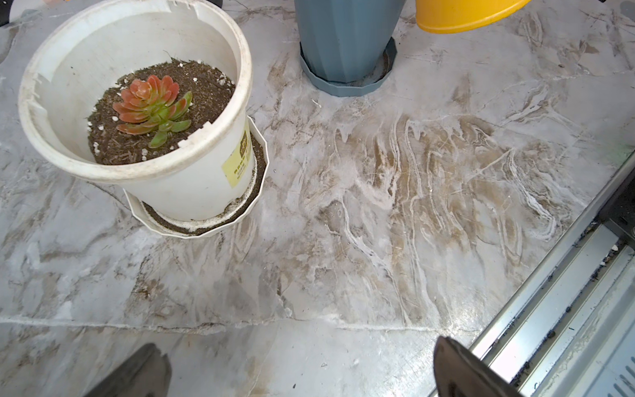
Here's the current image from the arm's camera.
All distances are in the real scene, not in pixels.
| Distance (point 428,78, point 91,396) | 44.6 centimetres. |
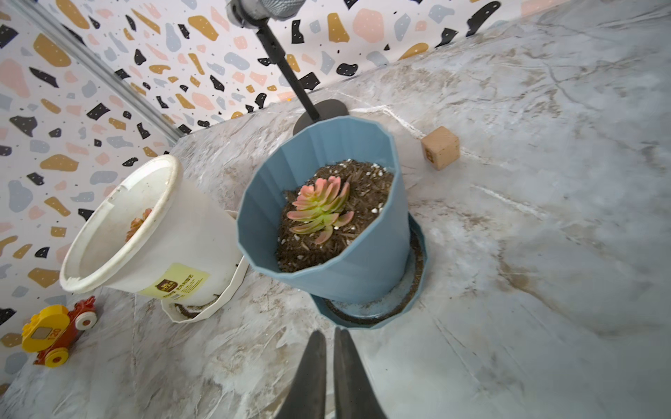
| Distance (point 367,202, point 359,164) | 4.8 centimetres. |
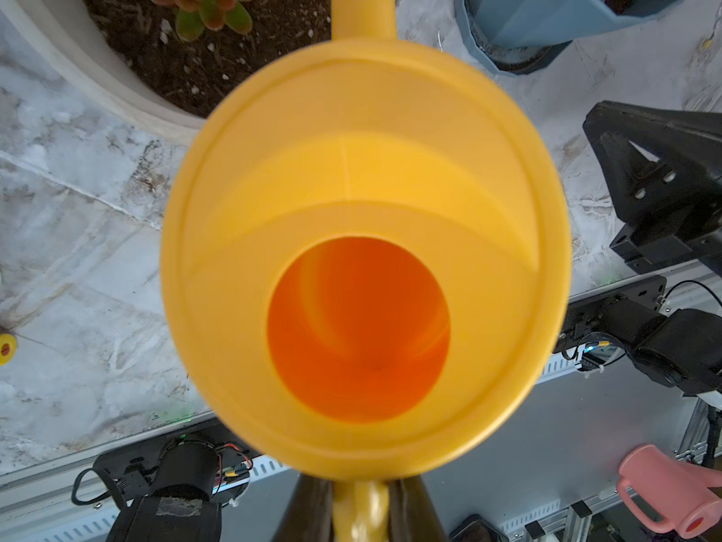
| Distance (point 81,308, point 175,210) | 33.3 centimetres. |
